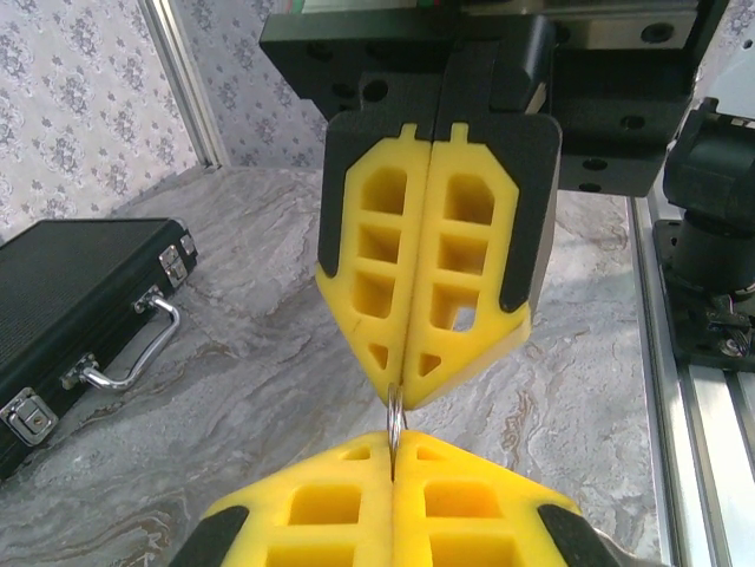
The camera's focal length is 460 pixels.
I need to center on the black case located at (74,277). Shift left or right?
Left, that's it.
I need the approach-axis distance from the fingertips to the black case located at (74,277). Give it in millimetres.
319 millimetres more.
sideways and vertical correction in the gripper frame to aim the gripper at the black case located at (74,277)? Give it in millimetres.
It's 295 millimetres left and 108 millimetres down.
